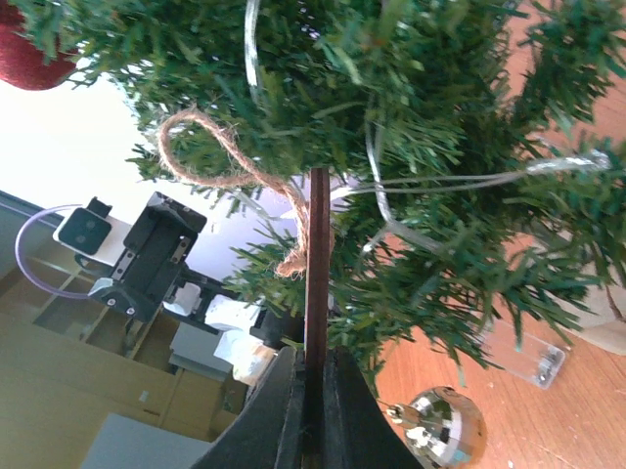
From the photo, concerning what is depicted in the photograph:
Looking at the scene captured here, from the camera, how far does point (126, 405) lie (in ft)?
10.82

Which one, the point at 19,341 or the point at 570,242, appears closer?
the point at 570,242

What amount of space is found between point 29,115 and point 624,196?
98.2 cm

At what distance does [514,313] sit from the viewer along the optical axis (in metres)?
0.12

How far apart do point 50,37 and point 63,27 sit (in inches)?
0.87

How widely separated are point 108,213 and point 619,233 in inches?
17.15

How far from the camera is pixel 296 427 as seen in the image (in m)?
0.06

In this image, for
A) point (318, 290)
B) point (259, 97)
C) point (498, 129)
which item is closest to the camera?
point (318, 290)

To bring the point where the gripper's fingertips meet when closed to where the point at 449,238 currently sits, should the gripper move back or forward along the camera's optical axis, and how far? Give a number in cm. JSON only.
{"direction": "forward", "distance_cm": 3.3}

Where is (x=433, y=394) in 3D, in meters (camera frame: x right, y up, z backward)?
(0.061, -0.081, -0.191)

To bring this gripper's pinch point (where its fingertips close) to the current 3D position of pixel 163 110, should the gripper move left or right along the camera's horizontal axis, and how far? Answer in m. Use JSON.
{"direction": "left", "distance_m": 0.068}

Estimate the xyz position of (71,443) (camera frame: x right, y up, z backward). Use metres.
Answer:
(-1.858, -1.626, -2.921)

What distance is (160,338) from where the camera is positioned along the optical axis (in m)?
3.93

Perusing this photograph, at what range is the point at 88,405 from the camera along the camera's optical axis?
3142 mm

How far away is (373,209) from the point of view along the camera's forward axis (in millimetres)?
175

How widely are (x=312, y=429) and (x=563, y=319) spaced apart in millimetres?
77

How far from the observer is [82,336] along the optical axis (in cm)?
343.2

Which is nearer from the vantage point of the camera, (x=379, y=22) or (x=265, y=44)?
(x=379, y=22)

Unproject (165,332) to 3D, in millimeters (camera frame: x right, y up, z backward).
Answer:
(-1542, -1052, -4004)

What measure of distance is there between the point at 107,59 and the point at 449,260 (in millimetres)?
141

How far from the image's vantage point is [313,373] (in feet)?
0.27

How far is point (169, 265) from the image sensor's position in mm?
423

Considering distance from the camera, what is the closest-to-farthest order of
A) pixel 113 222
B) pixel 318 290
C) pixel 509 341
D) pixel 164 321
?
pixel 318 290 → pixel 509 341 → pixel 113 222 → pixel 164 321

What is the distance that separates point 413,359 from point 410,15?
41.5cm

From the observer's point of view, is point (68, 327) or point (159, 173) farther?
point (68, 327)

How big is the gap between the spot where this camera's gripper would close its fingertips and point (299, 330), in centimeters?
51.6

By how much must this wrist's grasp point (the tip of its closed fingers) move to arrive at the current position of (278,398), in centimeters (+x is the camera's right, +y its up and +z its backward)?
(-0.7, 0.4, 2.9)
